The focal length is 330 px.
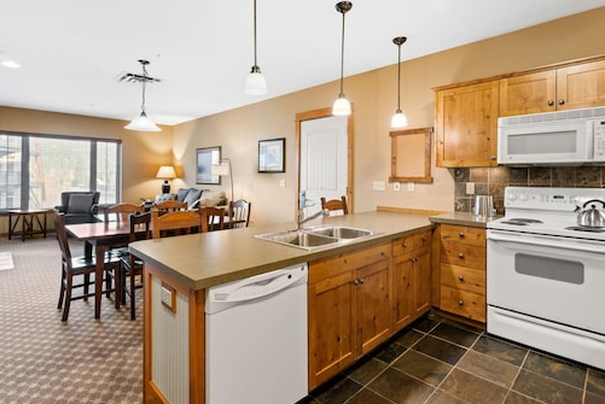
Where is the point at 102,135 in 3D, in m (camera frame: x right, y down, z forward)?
(-4.58, -1.52, 7.24)

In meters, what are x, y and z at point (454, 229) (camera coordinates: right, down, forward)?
(1.26, 0.22, 2.85)

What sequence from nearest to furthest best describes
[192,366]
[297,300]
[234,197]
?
1. [192,366]
2. [297,300]
3. [234,197]

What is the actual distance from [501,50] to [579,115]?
3.26 feet

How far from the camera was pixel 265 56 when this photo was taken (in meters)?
3.56

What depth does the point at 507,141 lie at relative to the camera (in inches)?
109

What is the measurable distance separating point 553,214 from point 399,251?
1.35 meters

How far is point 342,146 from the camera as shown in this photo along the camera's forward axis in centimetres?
434

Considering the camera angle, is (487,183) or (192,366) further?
(487,183)

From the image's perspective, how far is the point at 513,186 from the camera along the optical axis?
119 inches

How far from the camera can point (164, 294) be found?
1.56 meters

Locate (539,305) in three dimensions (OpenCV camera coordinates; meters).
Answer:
(1.66, 0.73, 2.48)

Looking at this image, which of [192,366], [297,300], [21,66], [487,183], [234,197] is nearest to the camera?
[192,366]

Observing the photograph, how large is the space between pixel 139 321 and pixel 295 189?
2.81m

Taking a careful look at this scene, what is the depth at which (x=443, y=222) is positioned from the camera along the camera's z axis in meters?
2.89

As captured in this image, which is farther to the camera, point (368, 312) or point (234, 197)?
point (234, 197)

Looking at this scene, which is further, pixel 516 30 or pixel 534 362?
pixel 516 30

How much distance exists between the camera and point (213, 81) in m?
4.52

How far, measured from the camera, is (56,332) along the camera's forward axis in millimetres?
2679

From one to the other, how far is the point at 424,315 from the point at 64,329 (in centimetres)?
307

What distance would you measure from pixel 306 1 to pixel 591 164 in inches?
98.3

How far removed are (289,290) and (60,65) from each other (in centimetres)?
416

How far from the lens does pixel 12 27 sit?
2793 millimetres
